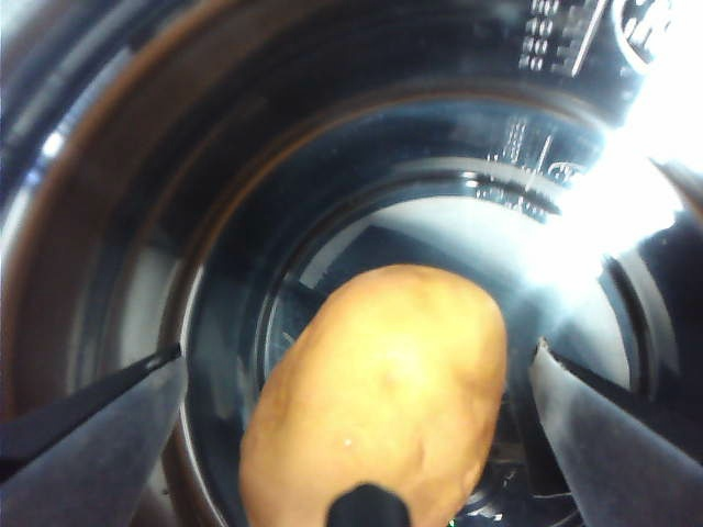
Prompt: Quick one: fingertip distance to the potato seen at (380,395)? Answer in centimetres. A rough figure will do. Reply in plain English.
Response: The gap between the jaw tips and the potato seen at (380,395) is about 3 cm.

